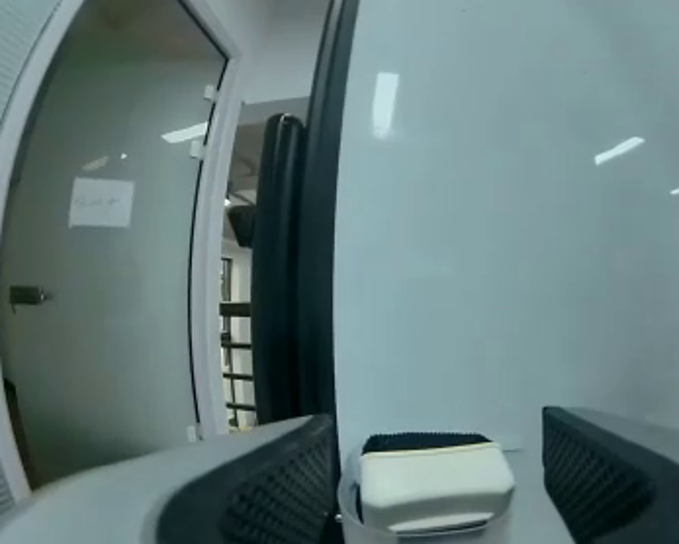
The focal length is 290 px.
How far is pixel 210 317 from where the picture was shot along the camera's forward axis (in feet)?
4.846

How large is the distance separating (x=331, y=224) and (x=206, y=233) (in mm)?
1483

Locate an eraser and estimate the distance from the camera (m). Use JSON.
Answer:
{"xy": [431, 484], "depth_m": 0.080}

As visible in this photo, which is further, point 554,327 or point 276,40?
point 276,40

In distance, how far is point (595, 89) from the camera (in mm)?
132

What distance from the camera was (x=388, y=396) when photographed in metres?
0.144

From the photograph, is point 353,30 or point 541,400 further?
point 353,30

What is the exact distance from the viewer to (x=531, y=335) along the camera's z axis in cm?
13.3

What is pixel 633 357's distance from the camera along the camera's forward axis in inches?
4.70

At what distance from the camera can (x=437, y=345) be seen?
0.465 ft

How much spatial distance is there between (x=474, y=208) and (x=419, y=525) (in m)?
0.144

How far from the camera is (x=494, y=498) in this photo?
2.90 inches

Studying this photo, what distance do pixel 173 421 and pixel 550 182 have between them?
1.694 meters

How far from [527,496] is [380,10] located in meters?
0.325

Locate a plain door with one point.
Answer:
[94, 306]

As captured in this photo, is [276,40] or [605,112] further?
[276,40]

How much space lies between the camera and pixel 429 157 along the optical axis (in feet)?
0.485

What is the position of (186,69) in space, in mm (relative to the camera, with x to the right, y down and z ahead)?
(-798, -961, 1298)

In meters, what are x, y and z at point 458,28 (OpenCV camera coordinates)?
(0.066, -0.161, 0.150)
